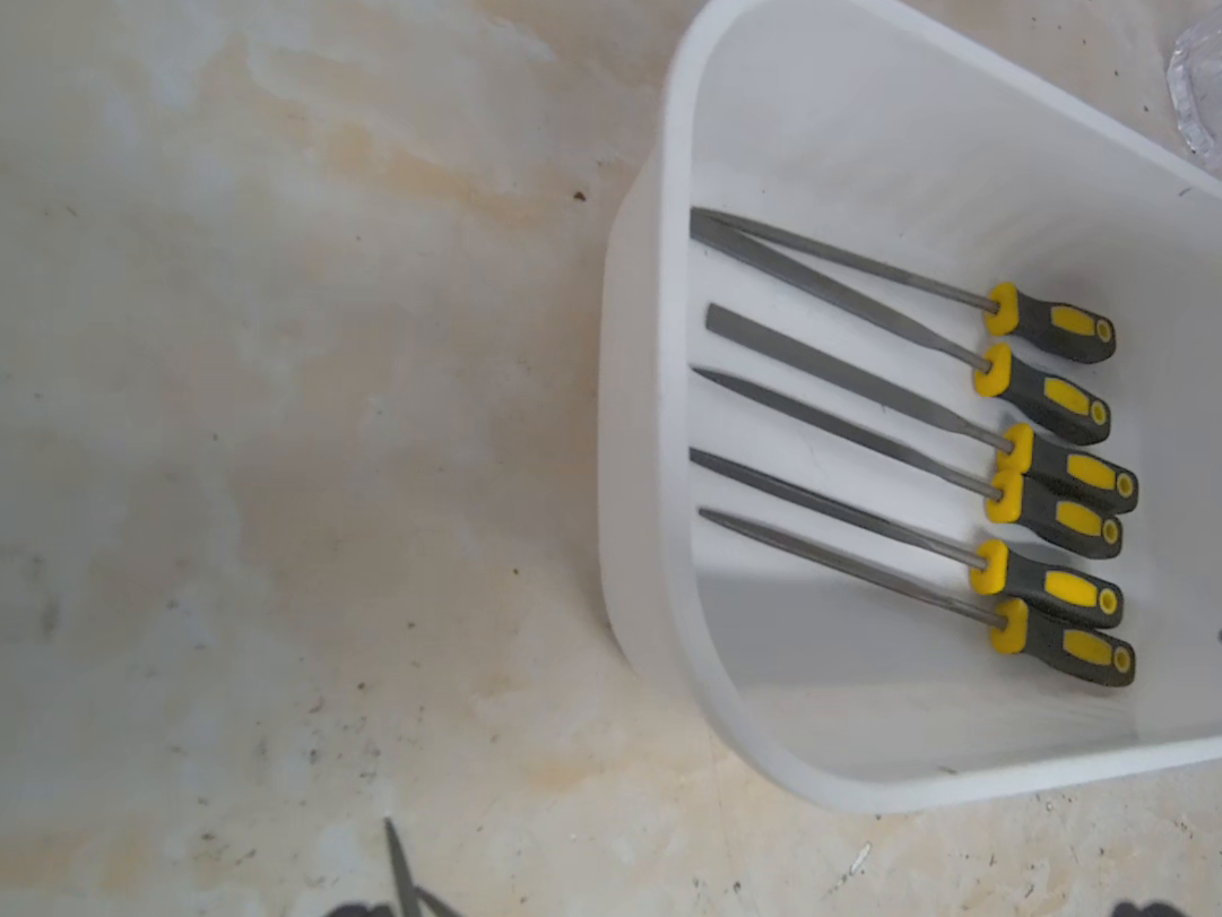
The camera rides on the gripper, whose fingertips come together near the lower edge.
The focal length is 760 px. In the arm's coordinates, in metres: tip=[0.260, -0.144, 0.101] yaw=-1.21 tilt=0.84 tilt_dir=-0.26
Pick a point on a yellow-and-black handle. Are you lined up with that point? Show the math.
Yellow-and-black handle: pixel (1069, 330)
Spot straight below the gripper: (501, 784)
Offset right in the image: about 0.186 m
Offset up in the image: about 0.128 m
Image right, in the arm's axes = (cos(yaw), sin(yaw)) = (cos(-1.21), sin(-1.21)) = (0.353, -0.936)
Image up, in the arm's axes = (-sin(yaw), cos(yaw)) = (0.936, 0.353)
Move = offset right * image right + offset up * image up = 0.186 * (0.353, -0.936) + 0.128 * (0.936, 0.353) = (0.185, -0.129) m
Target = tip + move = (0.260, -0.144) + (0.185, -0.129) = (0.445, -0.273) m
Length of the move = sqrt(0.185^2 + (-0.129)^2) = 0.226 m
Lined up (within 0.02 m)? 0.226 >= 0.02, so no
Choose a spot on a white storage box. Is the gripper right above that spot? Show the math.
White storage box: pixel (843, 123)
Spot straight below the gripper: (501, 784)
Offset right in the image: about 0.070 m
Offset up in the image: about 0.153 m
Image right, in the arm's axes = (cos(yaw), sin(yaw)) = (cos(-1.21), sin(-1.21)) = (0.353, -0.936)
Image up, in the arm's axes = (-sin(yaw), cos(yaw)) = (0.936, 0.353)
Move = offset right * image right + offset up * image up = 0.070 * (0.353, -0.936) + 0.153 * (0.936, 0.353) = (0.168, -0.012) m
Target = tip + move = (0.260, -0.144) + (0.168, -0.012) = (0.428, -0.156) m
Length of the move = sqrt(0.168^2 + (-0.012)^2) = 0.168 m
Lined up (within 0.02 m)? 0.168 >= 0.02, so no
